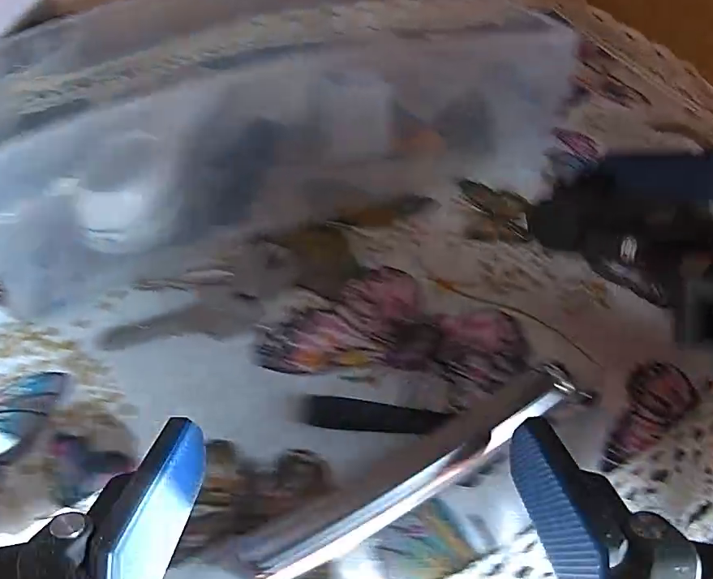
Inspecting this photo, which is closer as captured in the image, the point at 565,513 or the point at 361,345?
the point at 565,513

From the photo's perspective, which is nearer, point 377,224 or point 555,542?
point 555,542

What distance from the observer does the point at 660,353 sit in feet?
0.523

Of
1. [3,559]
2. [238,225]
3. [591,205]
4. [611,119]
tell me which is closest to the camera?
[3,559]

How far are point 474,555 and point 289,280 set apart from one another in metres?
0.112

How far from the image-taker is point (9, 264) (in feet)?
0.470

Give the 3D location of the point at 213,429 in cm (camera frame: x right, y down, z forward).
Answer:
(-4.2, 4.1, 14.0)

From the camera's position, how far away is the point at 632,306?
17.6 cm

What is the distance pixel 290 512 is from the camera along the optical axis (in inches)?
4.85

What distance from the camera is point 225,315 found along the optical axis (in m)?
0.169

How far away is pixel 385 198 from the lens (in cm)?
21.3

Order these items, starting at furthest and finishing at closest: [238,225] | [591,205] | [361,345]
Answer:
[238,225]
[361,345]
[591,205]

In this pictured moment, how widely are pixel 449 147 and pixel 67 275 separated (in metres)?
0.165

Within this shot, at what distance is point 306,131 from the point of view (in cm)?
16.8

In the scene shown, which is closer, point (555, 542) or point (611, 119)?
point (555, 542)

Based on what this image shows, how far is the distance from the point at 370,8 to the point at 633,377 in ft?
1.148

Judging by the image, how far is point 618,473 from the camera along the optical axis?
0.129 m

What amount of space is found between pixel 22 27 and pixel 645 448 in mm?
417

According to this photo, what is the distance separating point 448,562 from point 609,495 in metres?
0.054

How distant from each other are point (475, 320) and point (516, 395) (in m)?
0.039

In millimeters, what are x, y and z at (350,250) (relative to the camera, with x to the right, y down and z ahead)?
(-2, -15, 192)

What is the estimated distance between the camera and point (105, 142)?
0.131 metres

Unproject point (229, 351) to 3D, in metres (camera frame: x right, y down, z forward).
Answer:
(-0.041, 0.020, 0.159)
